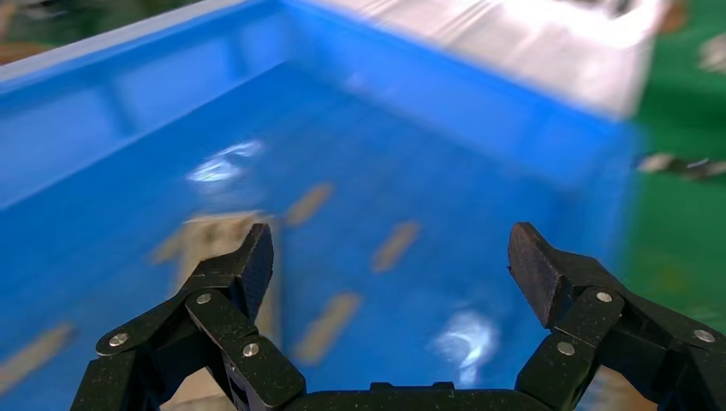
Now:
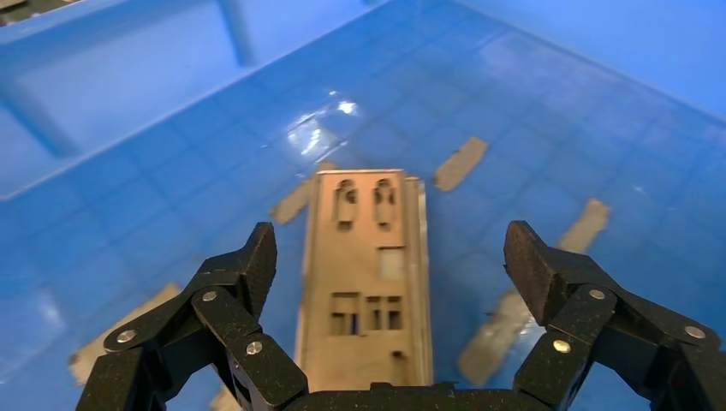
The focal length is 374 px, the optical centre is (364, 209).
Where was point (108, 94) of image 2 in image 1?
out of view
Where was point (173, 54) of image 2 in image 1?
[60, 130]
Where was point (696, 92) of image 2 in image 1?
[475, 140]
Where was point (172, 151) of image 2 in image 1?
[61, 210]
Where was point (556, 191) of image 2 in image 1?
[378, 217]
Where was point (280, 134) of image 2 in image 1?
[161, 189]
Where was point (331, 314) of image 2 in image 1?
hidden
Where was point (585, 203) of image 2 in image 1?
[397, 224]
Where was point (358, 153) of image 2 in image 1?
[227, 201]
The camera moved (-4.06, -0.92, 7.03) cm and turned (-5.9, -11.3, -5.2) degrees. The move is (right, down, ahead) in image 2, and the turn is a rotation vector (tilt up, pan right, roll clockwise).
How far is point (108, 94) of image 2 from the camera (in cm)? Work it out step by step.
Same point in image 1: out of view, so can't triangulate
Estimated depth ≈ 20.7 cm
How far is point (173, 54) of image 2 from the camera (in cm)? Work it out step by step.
Same point in image 1: (60, 130)
Lens distortion: small
Corrected for the turn = (60, 130) rotated by (5.9, 11.3, 5.2) degrees = (169, 79)
Disparity in y = 79 - 54 = 25 px
Pixels from centre = 79 - 209 = -130 px
Depth = (focal length · move down - pixels from centre · move ahead) / disparity = (374 · (-0.92) - (-130) · 7.03) / 25 = (-344.08 - (-913.9)) / 25 = 569.82 / 25 = 22.8 cm
